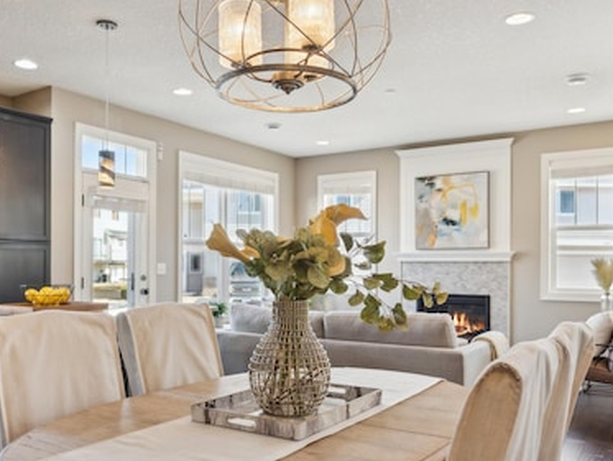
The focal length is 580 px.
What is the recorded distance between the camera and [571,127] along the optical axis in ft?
21.6

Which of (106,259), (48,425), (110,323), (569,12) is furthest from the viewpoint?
(106,259)

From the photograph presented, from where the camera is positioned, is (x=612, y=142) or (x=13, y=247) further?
(x=612, y=142)

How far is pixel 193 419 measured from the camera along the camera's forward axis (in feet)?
5.00

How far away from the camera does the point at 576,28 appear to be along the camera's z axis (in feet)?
13.1

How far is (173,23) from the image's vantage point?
3.92m

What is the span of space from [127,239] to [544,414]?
204 inches

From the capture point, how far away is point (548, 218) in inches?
260

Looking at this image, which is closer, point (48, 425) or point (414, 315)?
point (48, 425)

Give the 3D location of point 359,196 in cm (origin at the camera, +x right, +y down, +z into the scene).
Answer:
(72, -45, 803)

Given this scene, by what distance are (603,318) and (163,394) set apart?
13.2ft

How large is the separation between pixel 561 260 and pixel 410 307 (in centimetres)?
184

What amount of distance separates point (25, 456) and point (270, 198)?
22.3 ft

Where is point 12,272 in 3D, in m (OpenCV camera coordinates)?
(-2.46, 0.35, 4.77)

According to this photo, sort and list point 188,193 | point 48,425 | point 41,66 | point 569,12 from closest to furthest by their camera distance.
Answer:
point 48,425 → point 569,12 → point 41,66 → point 188,193

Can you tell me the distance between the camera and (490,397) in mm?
889

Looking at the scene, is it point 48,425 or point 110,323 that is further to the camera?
point 110,323

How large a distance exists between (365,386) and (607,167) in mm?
5440

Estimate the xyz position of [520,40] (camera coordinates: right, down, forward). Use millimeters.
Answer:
(1494, -1320, 4190)

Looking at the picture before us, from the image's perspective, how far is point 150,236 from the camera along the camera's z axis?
5.97 metres

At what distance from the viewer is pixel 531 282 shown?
6633mm

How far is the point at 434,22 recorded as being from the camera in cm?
388

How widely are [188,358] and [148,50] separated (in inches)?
113
